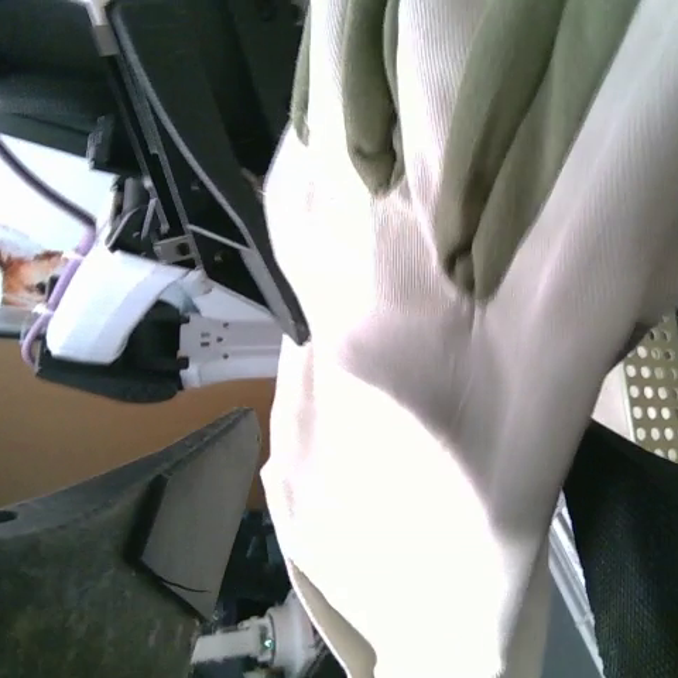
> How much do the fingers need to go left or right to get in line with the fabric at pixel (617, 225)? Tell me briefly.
About 2.9 cm right.
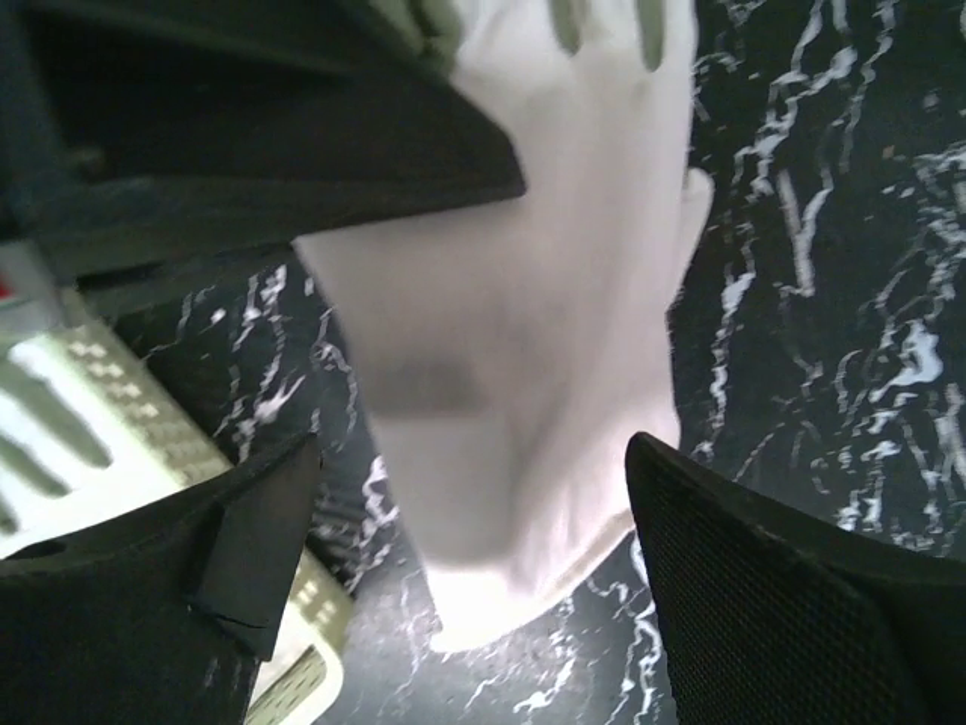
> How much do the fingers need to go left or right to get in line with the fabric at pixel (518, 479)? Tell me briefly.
About 1.1 cm right.
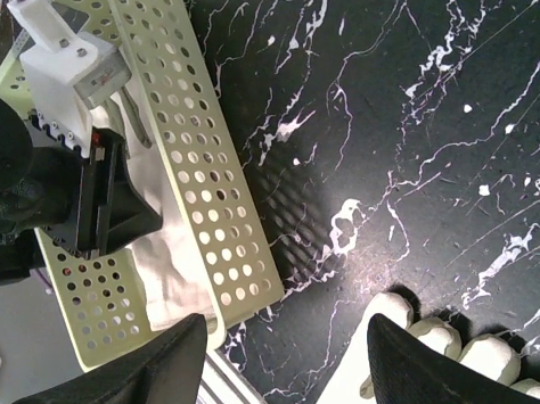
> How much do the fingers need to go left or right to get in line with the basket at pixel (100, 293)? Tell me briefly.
About 19.1 cm left.
